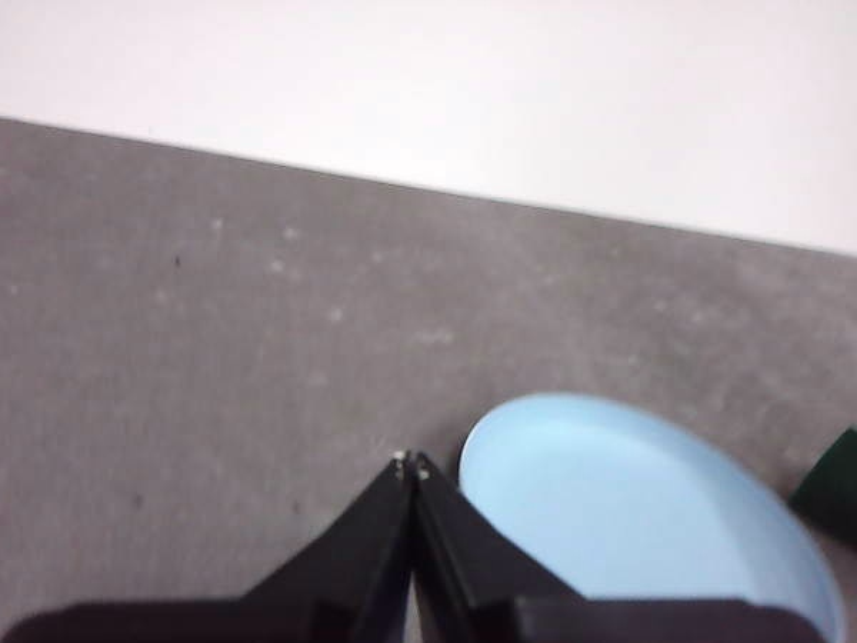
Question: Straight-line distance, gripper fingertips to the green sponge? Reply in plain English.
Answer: About 388 mm straight-line.

